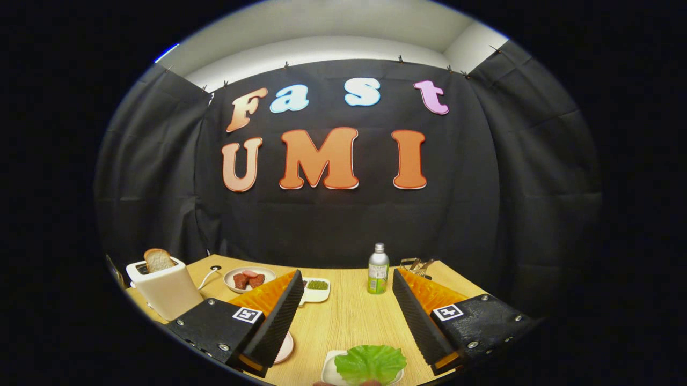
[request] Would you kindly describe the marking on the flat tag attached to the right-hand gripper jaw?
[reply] It has a black-and-white square marker pattern.
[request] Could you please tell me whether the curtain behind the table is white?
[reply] No, it's black.
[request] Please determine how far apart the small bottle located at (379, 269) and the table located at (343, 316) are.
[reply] About 0.180 m.
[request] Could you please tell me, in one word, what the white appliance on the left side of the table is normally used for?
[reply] Toasting
